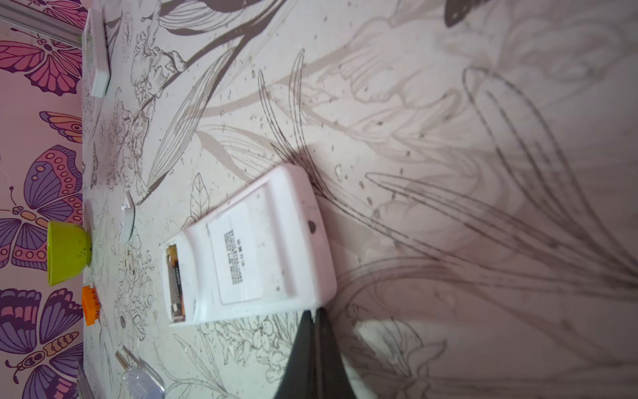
<question>In terms of depth, which comes first from the camera: pixel (63, 189) or the green bowl at pixel (67, 253)? Use a full sentence.</question>
<answer>Weighing pixel (63, 189) against the green bowl at pixel (67, 253) for camera distance, the nearer is the green bowl at pixel (67, 253).</answer>
<question>Tell me the depth offset from pixel (577, 82) to pixel (257, 231). Use a full sentence.</question>
<answer>Along the optical axis, pixel (257, 231) is offset behind pixel (577, 82) by 47 mm.</answer>
<question>how far away is the green bowl at pixel (67, 253) from pixel (341, 232)
Use a full sentence.</question>
<answer>A straight line from pixel (341, 232) to the green bowl at pixel (67, 253) would be 546 mm long.</answer>
<question>What depth does the camera see pixel (341, 232) at? Use a full sentence.</question>
<answer>The distance between the lens and pixel (341, 232) is 92 mm.</answer>
